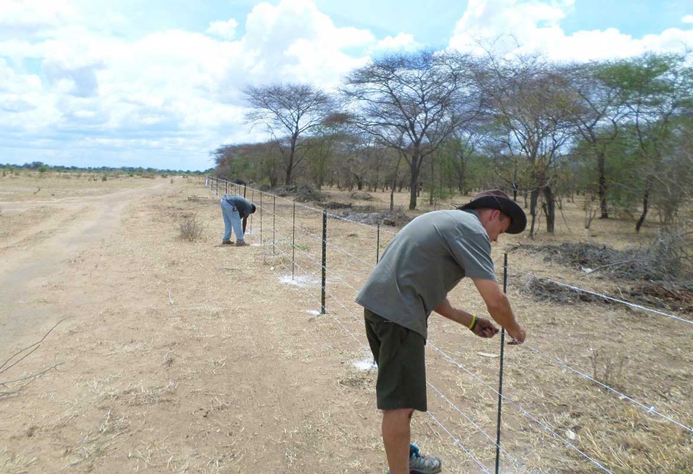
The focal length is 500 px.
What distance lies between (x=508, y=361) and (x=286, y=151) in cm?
3539

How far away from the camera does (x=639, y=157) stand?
15.2m

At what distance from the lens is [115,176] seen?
63938mm

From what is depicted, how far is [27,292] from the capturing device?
6.87 meters

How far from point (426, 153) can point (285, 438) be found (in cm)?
1811

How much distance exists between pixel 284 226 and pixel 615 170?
11.2 metres

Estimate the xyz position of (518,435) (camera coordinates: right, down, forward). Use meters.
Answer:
(1.16, 1.33, 3.35)

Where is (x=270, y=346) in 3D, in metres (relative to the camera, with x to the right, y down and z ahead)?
(-0.75, 1.08, 4.93)

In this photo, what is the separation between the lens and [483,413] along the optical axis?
3.64 metres

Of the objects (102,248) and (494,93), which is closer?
(102,248)

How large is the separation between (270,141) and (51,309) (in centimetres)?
3222

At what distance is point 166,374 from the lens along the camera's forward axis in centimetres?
416

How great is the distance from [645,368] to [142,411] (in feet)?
14.3

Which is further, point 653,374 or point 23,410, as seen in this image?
point 653,374

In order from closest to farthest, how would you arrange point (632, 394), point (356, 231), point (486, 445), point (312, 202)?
point (486, 445) < point (632, 394) < point (356, 231) < point (312, 202)

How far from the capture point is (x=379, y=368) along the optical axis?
229cm

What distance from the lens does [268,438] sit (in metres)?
3.28

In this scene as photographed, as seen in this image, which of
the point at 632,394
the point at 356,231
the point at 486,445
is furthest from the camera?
the point at 356,231

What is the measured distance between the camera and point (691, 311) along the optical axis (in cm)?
658

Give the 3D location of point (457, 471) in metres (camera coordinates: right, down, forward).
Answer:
(0.65, 1.37, 2.92)

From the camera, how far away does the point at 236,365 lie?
4.44 meters

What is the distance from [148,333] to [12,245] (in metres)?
7.93
